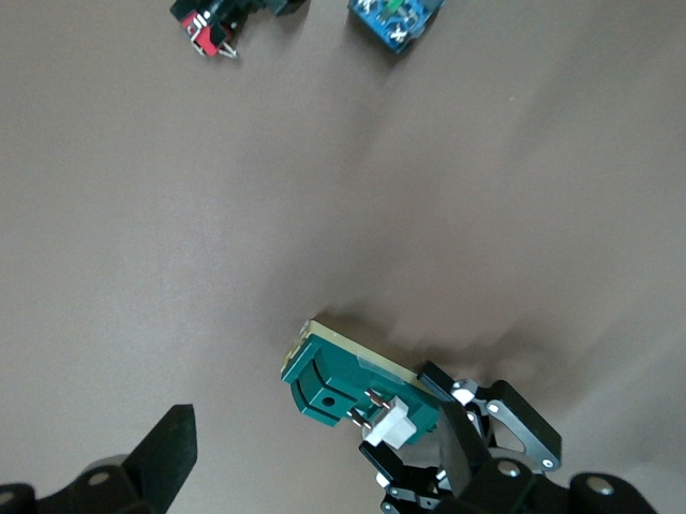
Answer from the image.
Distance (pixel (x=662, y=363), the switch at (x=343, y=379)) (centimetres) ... 25
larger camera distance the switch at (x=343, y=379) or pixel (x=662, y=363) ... pixel (x=662, y=363)
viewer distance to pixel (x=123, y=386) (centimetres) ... 33
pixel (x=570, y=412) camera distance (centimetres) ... 35
